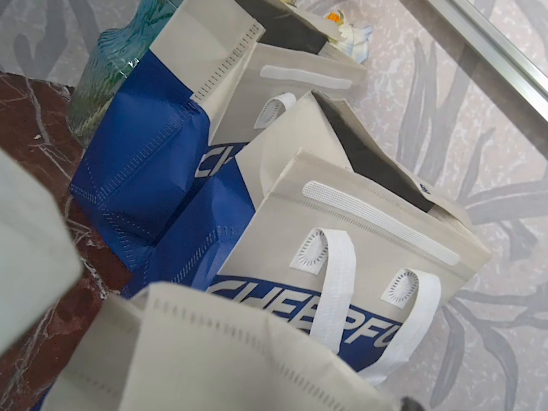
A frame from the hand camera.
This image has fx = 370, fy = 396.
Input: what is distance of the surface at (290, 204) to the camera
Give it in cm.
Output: 21.1 centimetres
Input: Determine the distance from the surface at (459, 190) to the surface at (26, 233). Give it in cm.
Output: 50.0 centimetres
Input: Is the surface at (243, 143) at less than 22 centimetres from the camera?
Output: no
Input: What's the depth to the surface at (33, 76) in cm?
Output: 50.3 centimetres
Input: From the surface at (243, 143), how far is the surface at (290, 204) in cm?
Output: 13.5 centimetres
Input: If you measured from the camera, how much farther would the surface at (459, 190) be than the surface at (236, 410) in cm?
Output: 39.8 centimetres
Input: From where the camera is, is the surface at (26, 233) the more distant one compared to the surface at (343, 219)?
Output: no
